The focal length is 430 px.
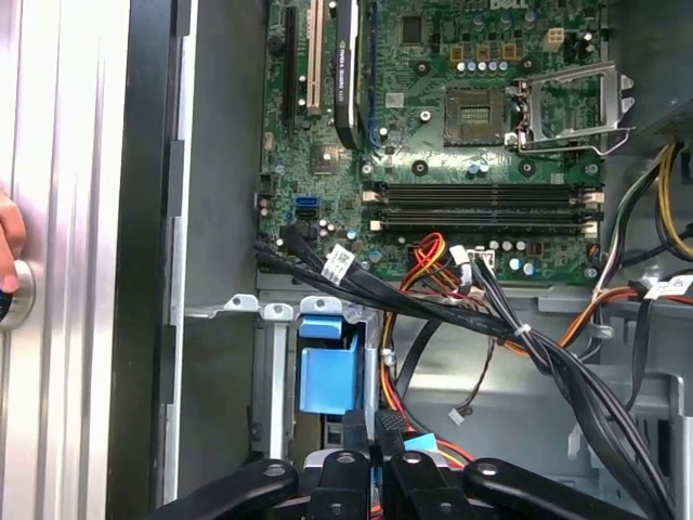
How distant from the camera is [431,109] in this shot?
314 millimetres

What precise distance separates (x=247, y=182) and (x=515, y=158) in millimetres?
191

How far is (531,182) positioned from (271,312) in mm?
219

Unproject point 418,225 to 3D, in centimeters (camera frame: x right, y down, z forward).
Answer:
(4.9, -2.6, 28.5)

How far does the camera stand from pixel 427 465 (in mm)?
108

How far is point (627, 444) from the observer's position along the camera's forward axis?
0.653 ft

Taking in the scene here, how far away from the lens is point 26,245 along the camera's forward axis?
0.373 metres

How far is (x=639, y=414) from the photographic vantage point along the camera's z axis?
0.293 meters

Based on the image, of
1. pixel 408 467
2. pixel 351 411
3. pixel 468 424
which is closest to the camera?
pixel 408 467

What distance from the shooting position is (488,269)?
26.7 cm

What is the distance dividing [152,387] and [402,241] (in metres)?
0.188

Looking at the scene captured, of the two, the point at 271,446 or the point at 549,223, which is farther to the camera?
the point at 549,223

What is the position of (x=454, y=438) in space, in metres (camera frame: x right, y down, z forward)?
(0.082, 0.130, 0.320)

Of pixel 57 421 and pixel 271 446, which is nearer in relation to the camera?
pixel 271 446

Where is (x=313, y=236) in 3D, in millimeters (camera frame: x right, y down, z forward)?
(-22, -20, 308)

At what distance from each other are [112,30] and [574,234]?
0.414 metres

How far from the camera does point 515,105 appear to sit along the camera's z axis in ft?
1.000

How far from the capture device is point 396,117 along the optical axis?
31.8cm

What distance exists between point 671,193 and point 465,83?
164 mm

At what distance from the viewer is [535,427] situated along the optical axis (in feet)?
1.025

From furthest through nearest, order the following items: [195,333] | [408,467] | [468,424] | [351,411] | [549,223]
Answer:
[468,424], [549,223], [195,333], [351,411], [408,467]

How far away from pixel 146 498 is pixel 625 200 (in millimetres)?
324

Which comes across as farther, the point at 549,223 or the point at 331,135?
the point at 331,135
